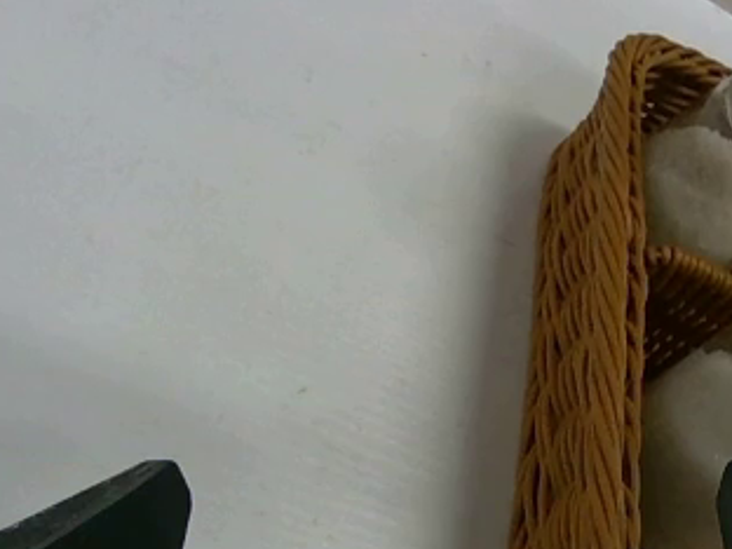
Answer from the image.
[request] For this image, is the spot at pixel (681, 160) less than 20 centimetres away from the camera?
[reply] nope
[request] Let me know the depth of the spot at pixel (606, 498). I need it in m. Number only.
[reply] 0.228
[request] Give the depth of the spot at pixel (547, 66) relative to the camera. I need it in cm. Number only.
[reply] 43.5
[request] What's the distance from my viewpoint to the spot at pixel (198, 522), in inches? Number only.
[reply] 9.6
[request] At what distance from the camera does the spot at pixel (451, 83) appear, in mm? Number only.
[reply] 397
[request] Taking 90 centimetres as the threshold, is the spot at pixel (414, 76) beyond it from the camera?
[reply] nope
